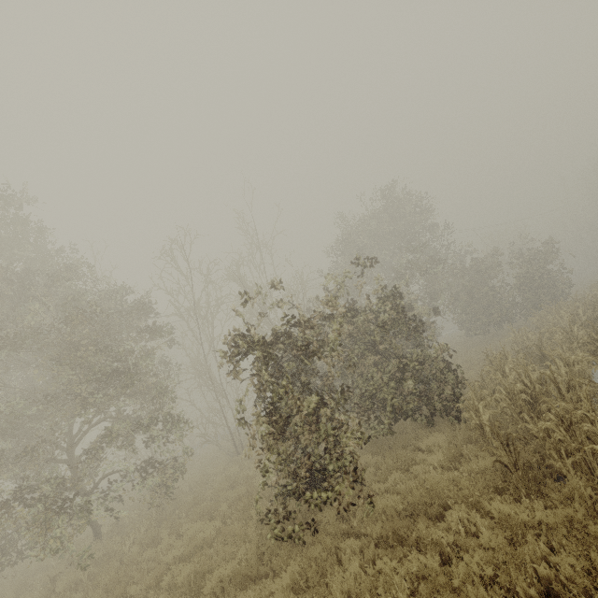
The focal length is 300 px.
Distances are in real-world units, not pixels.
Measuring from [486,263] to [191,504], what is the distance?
927 inches

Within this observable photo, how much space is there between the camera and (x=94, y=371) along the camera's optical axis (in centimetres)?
994

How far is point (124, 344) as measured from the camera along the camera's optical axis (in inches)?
470

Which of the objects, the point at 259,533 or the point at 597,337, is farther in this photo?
the point at 597,337

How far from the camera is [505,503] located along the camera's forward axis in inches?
194

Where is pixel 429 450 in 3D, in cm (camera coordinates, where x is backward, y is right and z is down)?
(-895, 390, 454)

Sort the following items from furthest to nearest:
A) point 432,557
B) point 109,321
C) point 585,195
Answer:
point 585,195, point 109,321, point 432,557

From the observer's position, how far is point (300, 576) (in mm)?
5594

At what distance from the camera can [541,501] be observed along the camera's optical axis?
17.1ft

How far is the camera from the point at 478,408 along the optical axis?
755cm

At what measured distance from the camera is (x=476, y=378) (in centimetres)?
1377

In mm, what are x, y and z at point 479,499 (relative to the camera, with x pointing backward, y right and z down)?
(-5488, 3319, 3679)

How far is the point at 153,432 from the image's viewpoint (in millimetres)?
11547

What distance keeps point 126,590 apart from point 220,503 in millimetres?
3349

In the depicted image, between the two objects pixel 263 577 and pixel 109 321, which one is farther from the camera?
pixel 109 321

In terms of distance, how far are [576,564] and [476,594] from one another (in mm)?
1287

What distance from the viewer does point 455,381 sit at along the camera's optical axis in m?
9.96

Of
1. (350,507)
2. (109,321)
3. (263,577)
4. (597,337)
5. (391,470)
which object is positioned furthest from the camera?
(109,321)

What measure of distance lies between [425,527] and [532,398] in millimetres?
4218

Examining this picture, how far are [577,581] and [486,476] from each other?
2582 millimetres

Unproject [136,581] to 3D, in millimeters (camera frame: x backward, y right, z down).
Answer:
(-8484, -4600, 8020)

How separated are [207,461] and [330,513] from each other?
48.7ft

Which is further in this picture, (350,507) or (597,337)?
(597,337)
